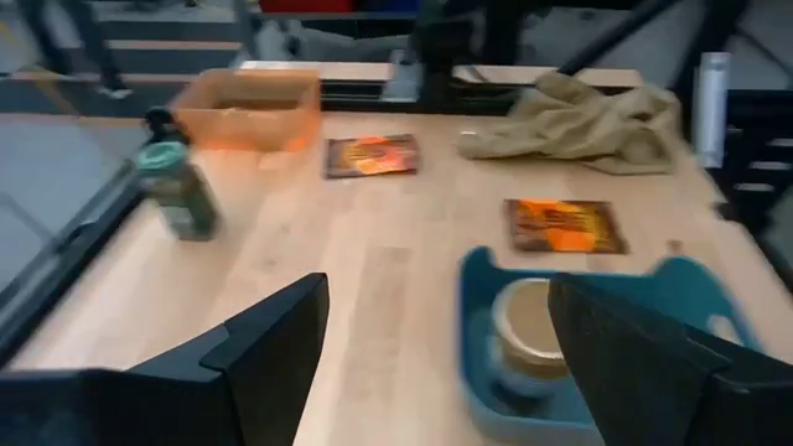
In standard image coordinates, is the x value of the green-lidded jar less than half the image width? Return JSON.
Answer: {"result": "yes"}
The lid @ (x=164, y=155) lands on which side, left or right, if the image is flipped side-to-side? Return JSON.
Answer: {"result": "right"}
